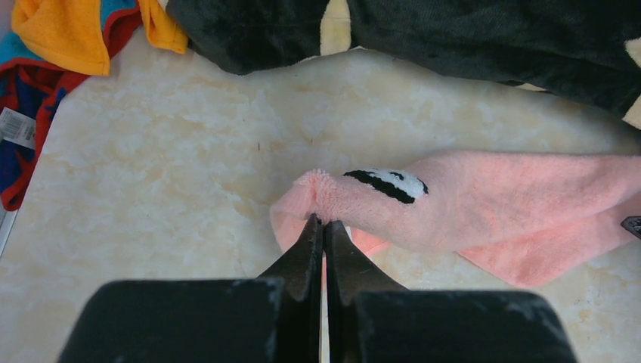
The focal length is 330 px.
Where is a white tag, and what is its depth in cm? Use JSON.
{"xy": [17, 124], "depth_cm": 33.1}
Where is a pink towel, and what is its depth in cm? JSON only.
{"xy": [528, 211], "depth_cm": 33.4}
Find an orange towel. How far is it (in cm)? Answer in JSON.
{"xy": [57, 26], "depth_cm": 30.4}
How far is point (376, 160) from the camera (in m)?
0.353
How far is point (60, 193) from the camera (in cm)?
31.7
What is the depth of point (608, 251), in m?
0.358
